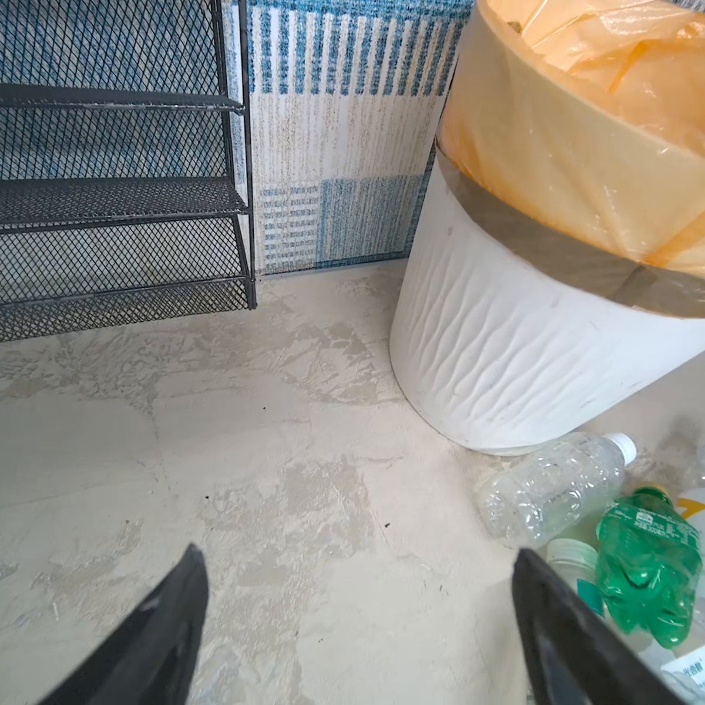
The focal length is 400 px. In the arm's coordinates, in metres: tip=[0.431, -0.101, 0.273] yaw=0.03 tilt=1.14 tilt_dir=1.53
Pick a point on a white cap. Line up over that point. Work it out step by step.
White cap: pixel (618, 439)
Where the gripper would land: (302, 640)
Error right in the picture ≈ 0.291 m
Error up in the picture ≈ 0.144 m
Picture right, in the arm's axes = (cos(yaw), sin(yaw)) = (cos(0.03), sin(0.03)) = (1.000, 0.030)
Picture up, in the arm's axes = (-sin(yaw), cos(yaw)) = (-0.030, 1.000)
Move = error right * picture right + error up * picture up = 0.291 * (1.000, 0.030) + 0.144 * (-0.030, 1.000) = (0.287, 0.153) m
New position = tip + move = (0.431, -0.101) + (0.287, 0.153) = (0.718, 0.052) m
Length of the move = sqrt(0.287^2 + 0.153^2) = 0.325 m
Already lined up (within 0.02 m)? 0.325 >= 0.02, so no
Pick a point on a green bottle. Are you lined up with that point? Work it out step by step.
Green bottle: pixel (649, 564)
Where the gripper would land: (302, 640)
Error right in the picture ≈ 0.237 m
Error up in the picture ≈ 0.035 m
Picture right, in the arm's axes = (cos(yaw), sin(yaw)) = (cos(0.03), sin(0.03)) = (1.000, 0.030)
Picture up, in the arm's axes = (-sin(yaw), cos(yaw)) = (-0.030, 1.000)
Move = error right * picture right + error up * picture up = 0.237 * (1.000, 0.030) + 0.035 * (-0.030, 1.000) = (0.236, 0.042) m
New position = tip + move = (0.431, -0.101) + (0.236, 0.042) = (0.667, -0.059) m
Length of the move = sqrt(0.236^2 + 0.042^2) = 0.240 m
Lined up (within 0.02 m)? 0.240 >= 0.02, so no
